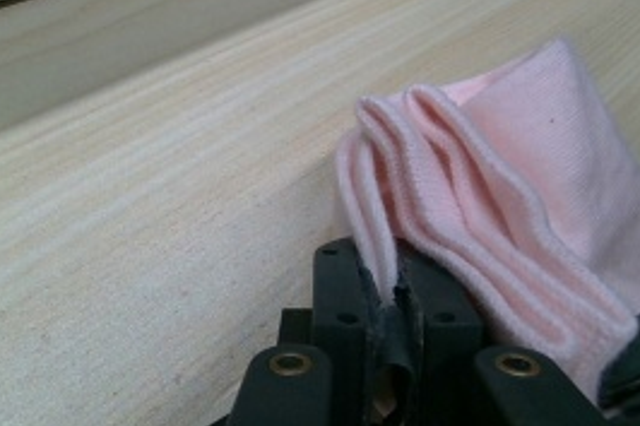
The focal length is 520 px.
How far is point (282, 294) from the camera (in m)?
0.116
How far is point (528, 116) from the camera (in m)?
0.118
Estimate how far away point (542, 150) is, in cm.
12.2
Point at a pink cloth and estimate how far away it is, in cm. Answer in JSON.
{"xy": [487, 167], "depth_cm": 9.6}
